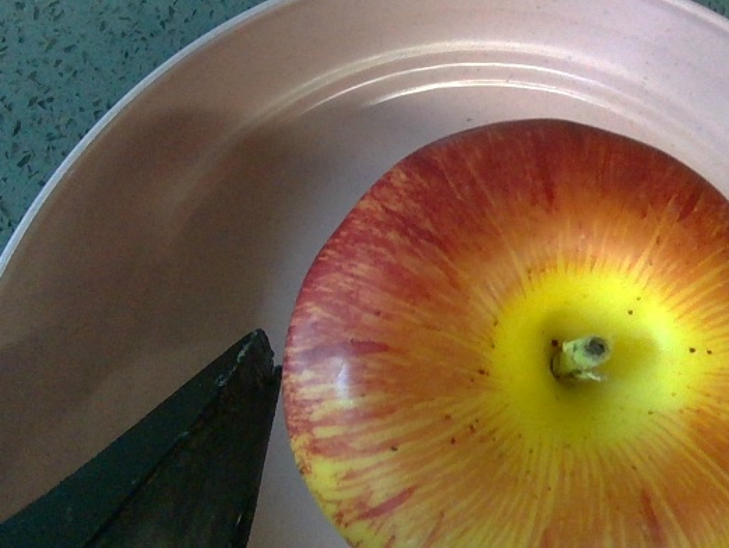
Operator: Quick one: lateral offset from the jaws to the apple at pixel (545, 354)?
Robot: 0.3 centimeters right
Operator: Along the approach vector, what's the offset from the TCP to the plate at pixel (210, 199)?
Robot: 3.1 centimeters
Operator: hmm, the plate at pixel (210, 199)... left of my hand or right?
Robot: Left
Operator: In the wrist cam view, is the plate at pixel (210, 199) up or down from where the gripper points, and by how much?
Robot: 1.2 centimeters up
